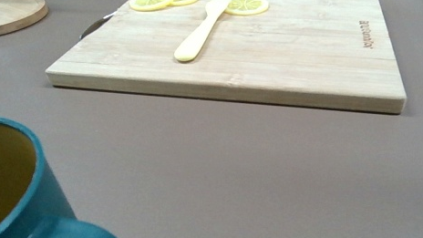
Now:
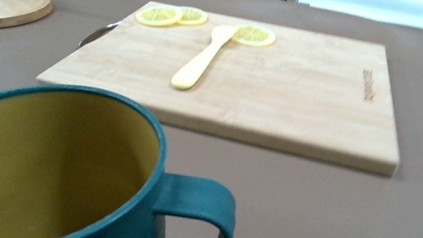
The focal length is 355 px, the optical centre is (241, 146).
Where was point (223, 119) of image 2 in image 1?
[230, 82]
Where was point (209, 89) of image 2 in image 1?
[211, 58]
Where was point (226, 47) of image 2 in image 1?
[222, 19]
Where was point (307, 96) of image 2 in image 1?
[308, 51]
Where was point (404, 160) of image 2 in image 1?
[410, 96]
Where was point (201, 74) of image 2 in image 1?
[201, 46]
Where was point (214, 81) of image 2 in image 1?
[215, 50]
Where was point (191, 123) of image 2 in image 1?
[200, 91]
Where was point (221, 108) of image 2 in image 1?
[227, 73]
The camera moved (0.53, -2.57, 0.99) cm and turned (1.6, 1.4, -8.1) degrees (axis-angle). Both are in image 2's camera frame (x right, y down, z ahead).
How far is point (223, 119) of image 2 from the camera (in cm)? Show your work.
Match in image 1: (230, 82)
Lens distortion: small
With the camera's turn undone = (230, 82) rotated by (-1.6, -1.4, 8.1) degrees = (230, 91)
Shift in y = 91 − 119 = -28 px
Pixels from centre = 91 − 146 = -55 px
Depth = (focal length × move down − pixels from centre × move ahead) / shift = (355 × (-2.57) − (-55) × 0.99) / (-28) = (-912.35 − (-54.45)) / (-28) = -857.9 / (-28) = 30.6 cm
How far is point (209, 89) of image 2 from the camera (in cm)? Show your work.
Match in image 1: (211, 58)
Lens distortion: small
With the camera's turn undone = (211, 58) rotated by (-1.6, -1.4, 8.1) degrees = (214, 64)
Shift in y = 64 − 89 = -25 px
Pixels from centre = 64 − 146 = -82 px
Depth = (focal length × move down − pixels from centre × move ahead) / shift = (355 × (-2.57) − (-82) × 0.99) / (-25) = (-912.35 − (-81.18)) / (-25) = -831.17 / (-25) = 33.2 cm
